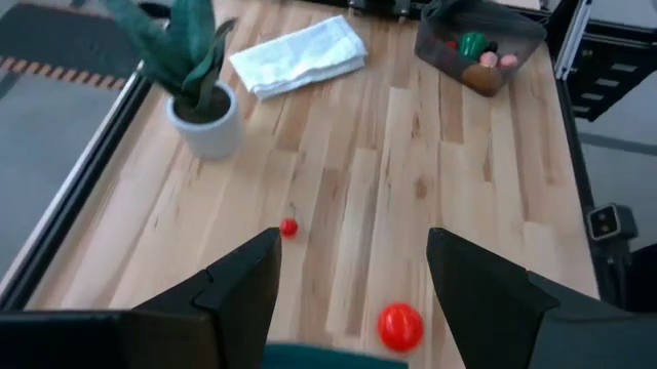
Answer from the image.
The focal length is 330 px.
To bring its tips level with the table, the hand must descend 34 centimetres.
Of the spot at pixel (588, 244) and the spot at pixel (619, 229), the spot at pixel (588, 244) is lower.
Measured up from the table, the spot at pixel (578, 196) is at 0 centimetres.
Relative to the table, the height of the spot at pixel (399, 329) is 4 centimetres.
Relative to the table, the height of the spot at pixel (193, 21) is 19 centimetres.
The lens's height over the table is 45 centimetres.
